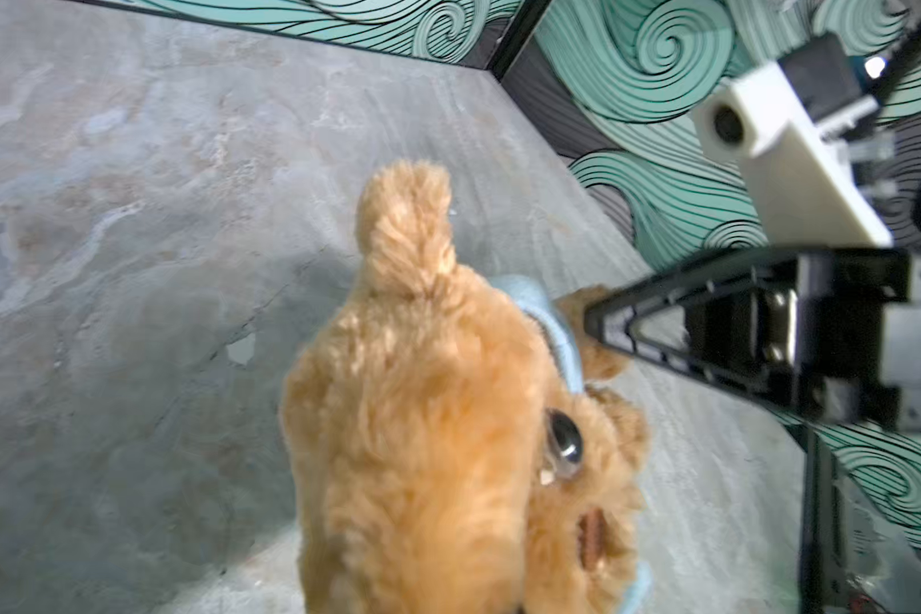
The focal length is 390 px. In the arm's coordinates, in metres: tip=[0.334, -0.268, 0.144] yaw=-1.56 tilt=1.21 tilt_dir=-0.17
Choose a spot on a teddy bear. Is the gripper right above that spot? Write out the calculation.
Teddy bear: pixel (469, 555)
Where the gripper would land: (306, 579)
Offset right in the picture ≈ -0.009 m (as if seen from straight overhead; perspective puts the point's pixel right of the landing spot)
Offset up in the picture ≈ -0.013 m (as if seen from straight overhead; perspective puts the point's pixel above the landing spot)
Picture right, in the arm's axes = (cos(yaw), sin(yaw)) = (cos(-1.56), sin(-1.56)) = (0.011, -1.000)
Picture up, in the arm's axes = (-sin(yaw), cos(yaw)) = (1.000, 0.011)
Move = offset right · picture right + offset up · picture up = -0.009 · (0.011, -1.000) + (-0.013) · (1.000, 0.011) = (-0.013, 0.009) m
Goal = tip + move = (0.334, -0.268) + (-0.013, 0.009) = (0.321, -0.259) m
Distance to move = √((-0.013)² + 0.009²) = 0.016 m
Lined up (within 0.02 m)? 0.016 < 0.02, so yes
